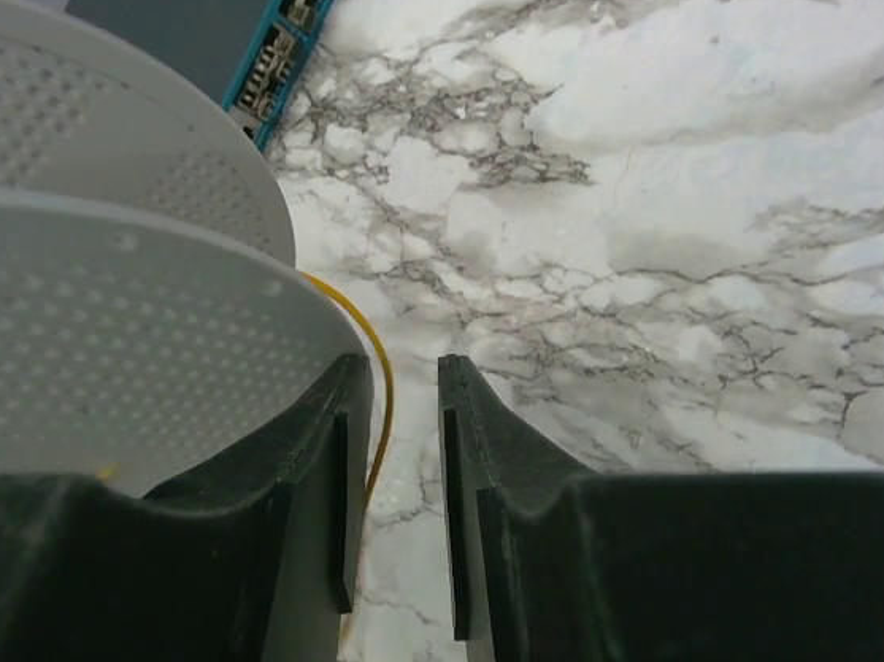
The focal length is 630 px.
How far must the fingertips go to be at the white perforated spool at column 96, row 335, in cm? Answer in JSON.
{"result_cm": 6.7}
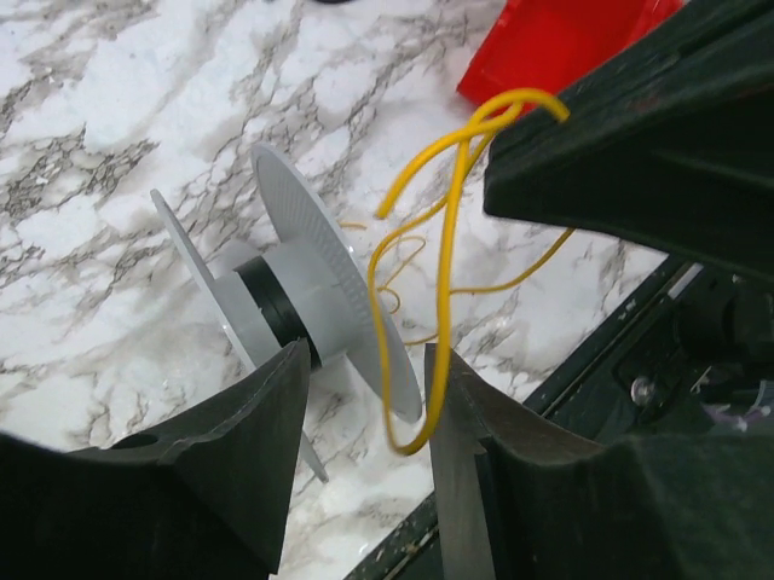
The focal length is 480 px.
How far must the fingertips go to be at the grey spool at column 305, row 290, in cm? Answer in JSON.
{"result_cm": 12.6}
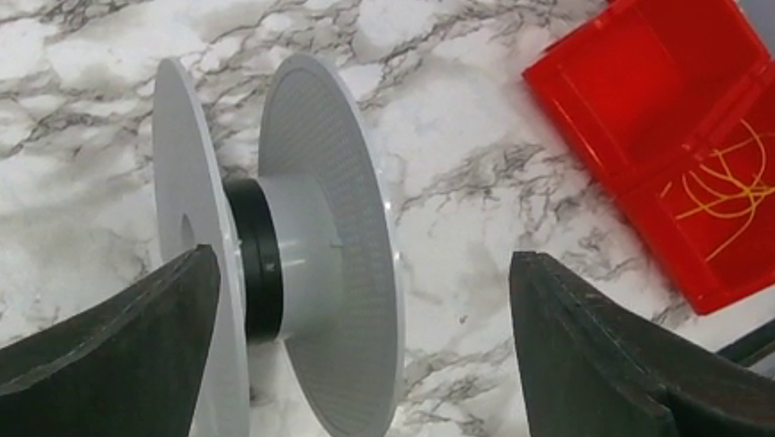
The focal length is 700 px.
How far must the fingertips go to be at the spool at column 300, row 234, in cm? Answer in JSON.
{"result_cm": 17.2}
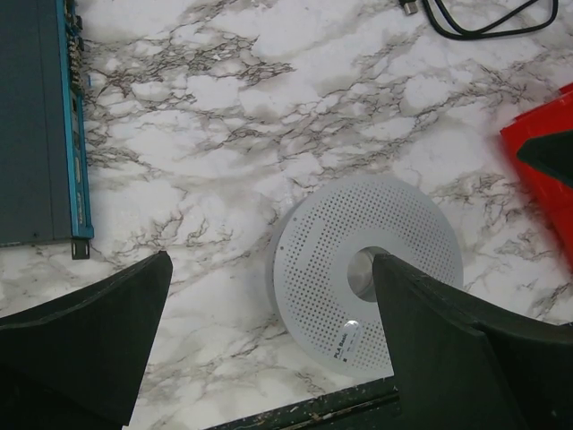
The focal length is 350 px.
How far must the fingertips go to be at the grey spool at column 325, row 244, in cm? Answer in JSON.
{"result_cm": 19.4}
